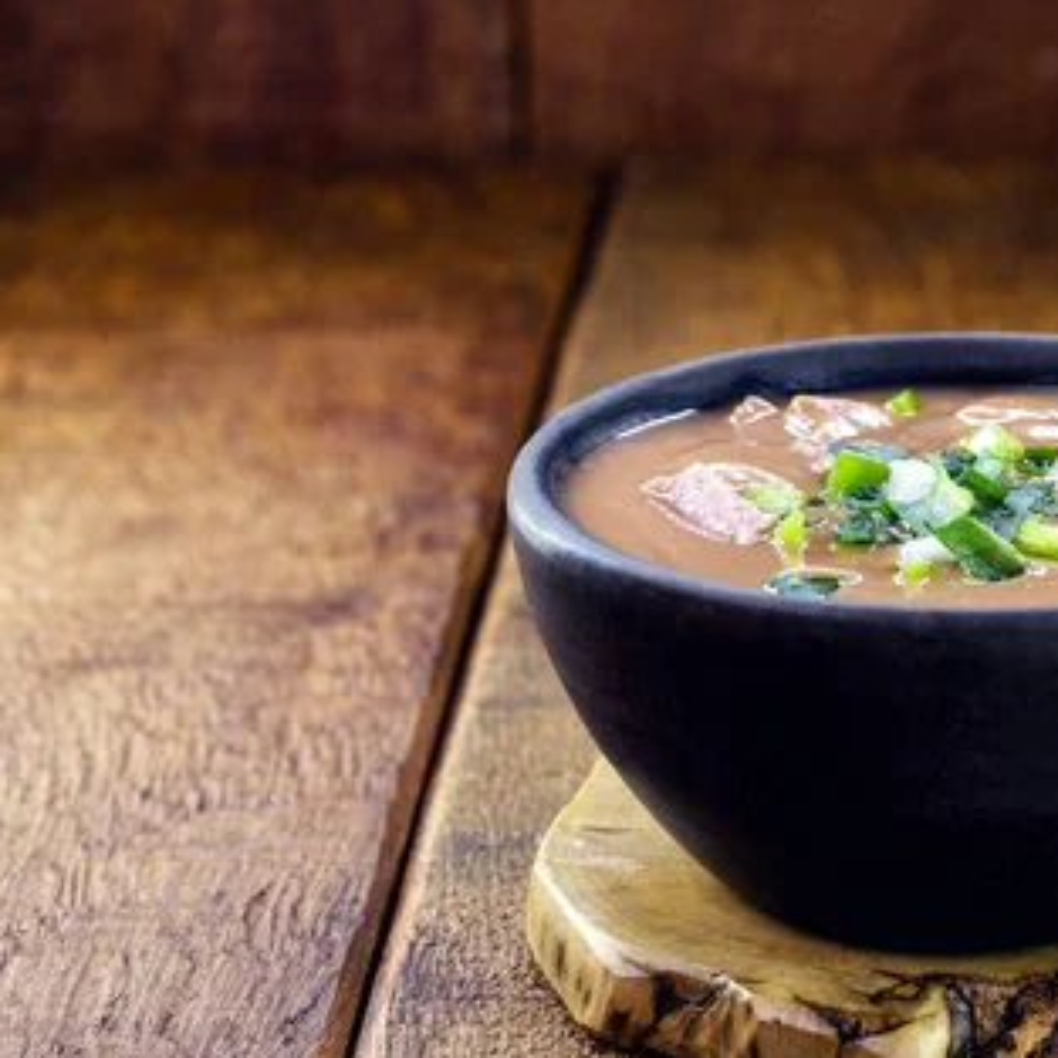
- Figure out whether pixel (184, 731) or the black ceramic bowl is nearer the camera.
- The black ceramic bowl
- What's the distance to the diced meat piece at (714, 501) from the camera position?
- About 656 mm
- I'm wondering how far the black ceramic bowl at (961, 694) is from pixel (660, 910).
- About 76 mm
- distance from the diced meat piece at (714, 501) to the wooden slab coaster at (995, 1008)?
- About 85 mm
- Say the depth of the bowl rim.
- About 716 mm
